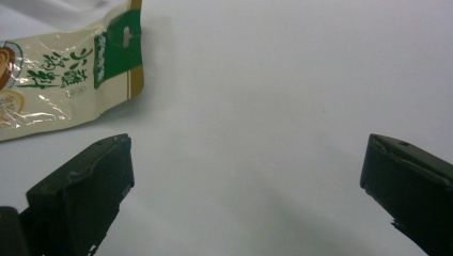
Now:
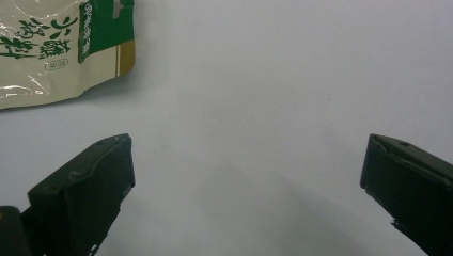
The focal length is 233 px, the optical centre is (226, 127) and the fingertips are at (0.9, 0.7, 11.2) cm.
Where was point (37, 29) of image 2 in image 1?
[59, 61]
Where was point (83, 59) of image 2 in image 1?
[99, 85]
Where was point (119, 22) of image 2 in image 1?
[128, 50]
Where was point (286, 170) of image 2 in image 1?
[286, 176]
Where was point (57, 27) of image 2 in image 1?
[75, 59]
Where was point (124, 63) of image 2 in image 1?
[134, 86]
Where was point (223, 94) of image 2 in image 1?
[227, 110]
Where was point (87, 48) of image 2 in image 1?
[101, 75]
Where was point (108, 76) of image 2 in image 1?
[121, 99]
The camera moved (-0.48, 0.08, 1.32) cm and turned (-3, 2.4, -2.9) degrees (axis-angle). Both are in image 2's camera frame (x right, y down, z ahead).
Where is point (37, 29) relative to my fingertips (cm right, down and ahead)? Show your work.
In image 1: (59, 61)
Lens distortion: small
Without the rotation = (59, 61) rotated by (3, -2.4, 2.9) degrees = (45, 36)
Parallax in x = 45 − 37 = 8 px, too small to triangulate
Depth ≈ 18.7 cm
Right of the camera ≈ -15.3 cm
Down from the camera ≈ -8.0 cm
From the fingertips = (right, down, depth) − fingertips = (-15.3, -8.0, 18.7) − (0.9, 0.7, 11.2) = (-16.2, -8.7, 7.5) cm
Between the fingers? no
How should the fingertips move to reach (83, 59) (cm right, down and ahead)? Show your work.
In image 1: (99, 85)
Lens distortion: small
Without the rotation = (99, 85) rotated by (3, -2.4, 2.9) degrees = (87, 64)
Parallax in y = 64 − 59 = 5 px, too small to triangulate
Depth ≈ 16.1 cm
Right of the camera = (x − centre x) × depth / focal length = (83 − 226) × 16.1 / 233 = -9.9 cm
Down from the camera = (y − centre y) × depth / focal length = (59 − 127) × 16.1 / 233 = -4.7 cm
From the fingertips = (right, down, depth) − fingertips = (-9.9, -4.7, 16.1) − (0.9, 0.7, 11.2) = (-10.8, -5.4, 4.9) cm
Between the fingers? no
